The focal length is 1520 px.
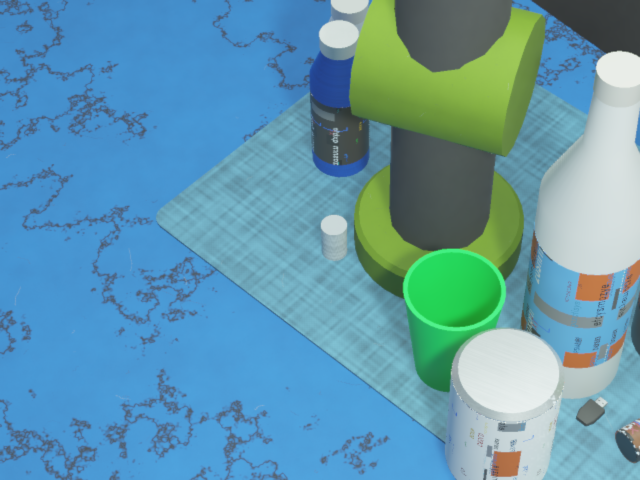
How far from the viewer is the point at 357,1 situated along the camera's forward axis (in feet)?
3.932

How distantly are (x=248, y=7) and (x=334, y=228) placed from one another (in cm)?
30.0

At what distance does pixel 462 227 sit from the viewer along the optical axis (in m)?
1.135

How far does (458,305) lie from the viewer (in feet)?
3.661

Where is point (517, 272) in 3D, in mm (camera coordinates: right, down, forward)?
(154, 25, 1183)

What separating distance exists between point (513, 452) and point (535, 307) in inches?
4.25

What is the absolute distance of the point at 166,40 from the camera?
4.449 ft

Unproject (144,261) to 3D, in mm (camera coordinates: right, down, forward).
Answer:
(-139, 17, 1201)

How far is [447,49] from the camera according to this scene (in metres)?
0.988

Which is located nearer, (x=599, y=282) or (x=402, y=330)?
(x=599, y=282)

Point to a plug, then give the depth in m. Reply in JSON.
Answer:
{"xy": [591, 411], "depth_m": 1.096}

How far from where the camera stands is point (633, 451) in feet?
3.481

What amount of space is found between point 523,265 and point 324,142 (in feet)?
0.614

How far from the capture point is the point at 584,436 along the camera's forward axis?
109.0 cm

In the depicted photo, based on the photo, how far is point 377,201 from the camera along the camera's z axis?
118.5 cm

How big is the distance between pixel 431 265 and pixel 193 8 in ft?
1.391

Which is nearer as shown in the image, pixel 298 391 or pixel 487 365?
pixel 487 365

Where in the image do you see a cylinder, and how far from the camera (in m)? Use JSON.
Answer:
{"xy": [334, 237], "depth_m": 1.171}

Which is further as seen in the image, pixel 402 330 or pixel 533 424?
pixel 402 330
